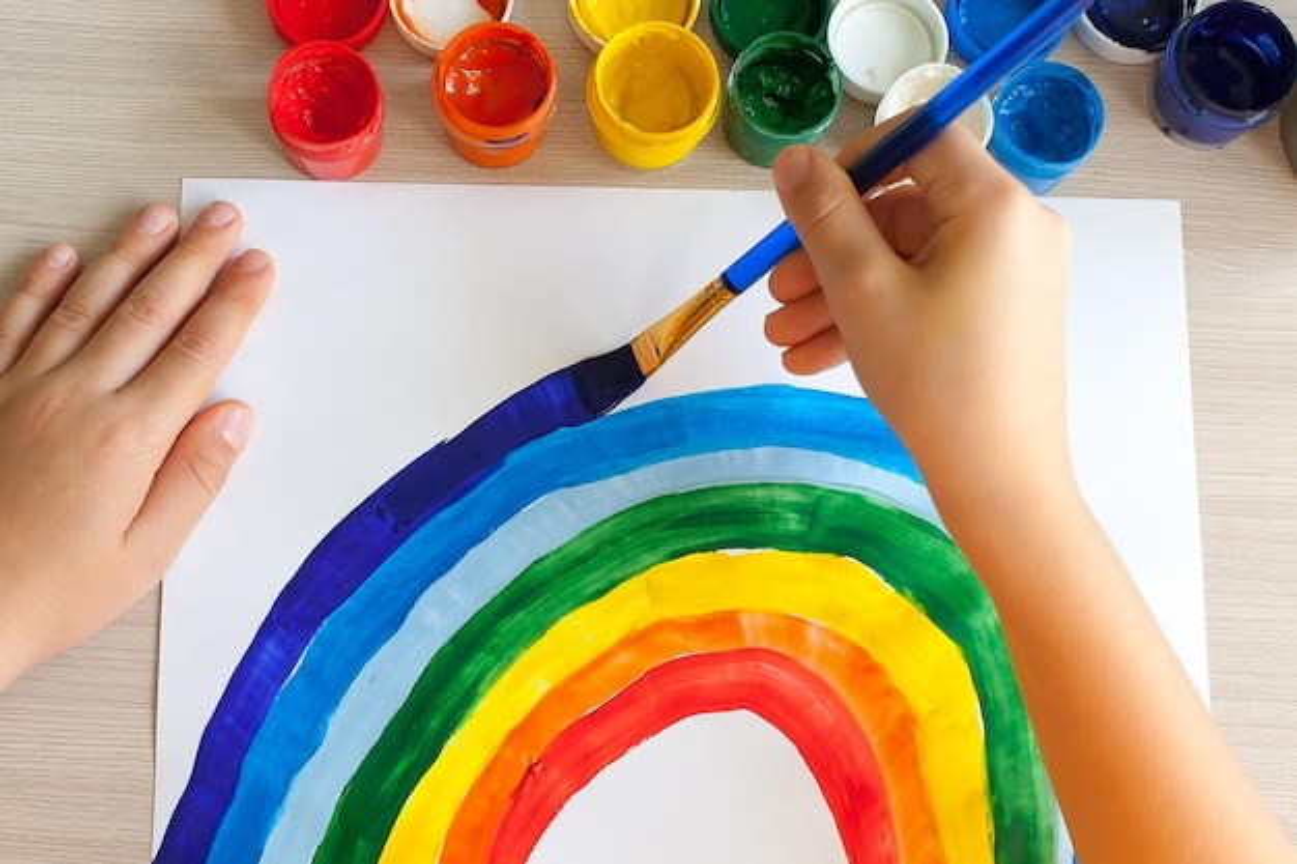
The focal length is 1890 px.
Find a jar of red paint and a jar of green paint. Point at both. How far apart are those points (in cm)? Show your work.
Jar of red paint: at (326, 110), depth ≈ 53.7 cm
Jar of green paint: at (780, 96), depth ≈ 54.1 cm
Gap in the image plane ≈ 13.0 cm
Depth gap = 54.1 − 53.7 = 0.4 cm
Straight-line distance = √(gap in the image plane² + depth gap²) = √(13.0² + 0.4²) = 13.0 cm
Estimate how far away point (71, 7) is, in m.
0.542
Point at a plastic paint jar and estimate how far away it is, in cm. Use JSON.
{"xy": [494, 94], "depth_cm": 53.8}
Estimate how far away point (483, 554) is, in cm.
52.5
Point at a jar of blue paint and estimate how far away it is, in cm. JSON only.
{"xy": [1045, 123], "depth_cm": 54.8}
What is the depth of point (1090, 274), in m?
0.547
